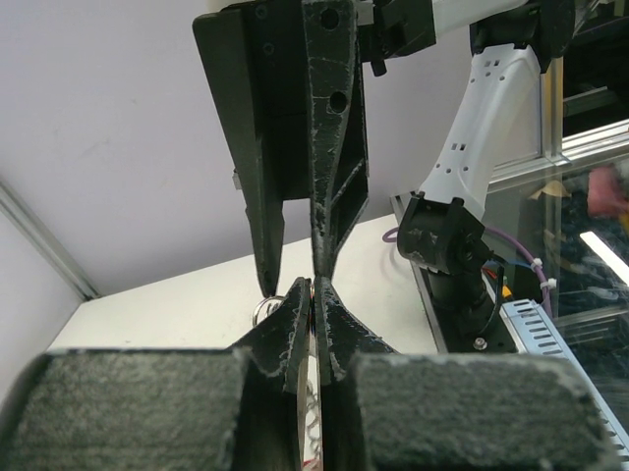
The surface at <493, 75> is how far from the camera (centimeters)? Roughly 40.7 cm
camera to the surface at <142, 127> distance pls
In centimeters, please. Roughly 67.8 cm
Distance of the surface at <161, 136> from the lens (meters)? Roughly 0.688 m
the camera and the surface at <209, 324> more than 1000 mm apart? No
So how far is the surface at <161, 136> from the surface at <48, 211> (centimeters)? Roughly 31.5 cm
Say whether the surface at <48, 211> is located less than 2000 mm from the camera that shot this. Yes
